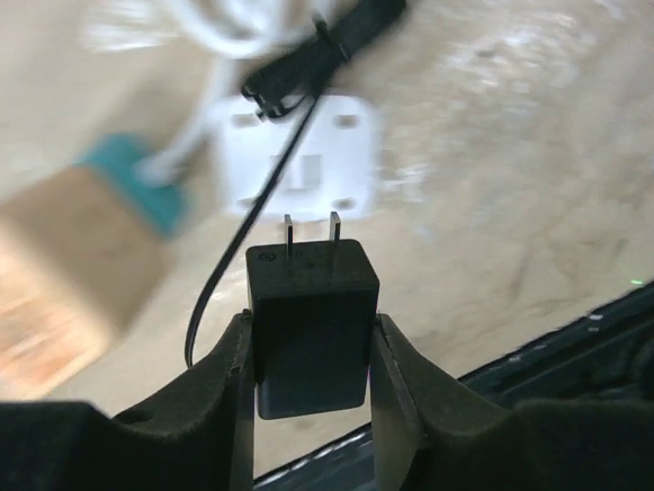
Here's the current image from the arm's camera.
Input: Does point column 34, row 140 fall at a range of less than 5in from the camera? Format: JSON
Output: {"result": false}
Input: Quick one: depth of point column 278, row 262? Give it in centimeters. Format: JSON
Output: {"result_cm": 13.5}
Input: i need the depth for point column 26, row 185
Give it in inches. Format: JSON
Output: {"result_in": 9.0}
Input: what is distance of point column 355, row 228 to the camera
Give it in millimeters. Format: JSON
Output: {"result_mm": 239}
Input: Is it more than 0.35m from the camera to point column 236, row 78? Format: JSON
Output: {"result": false}
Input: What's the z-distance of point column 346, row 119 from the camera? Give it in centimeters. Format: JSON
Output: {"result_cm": 20.8}
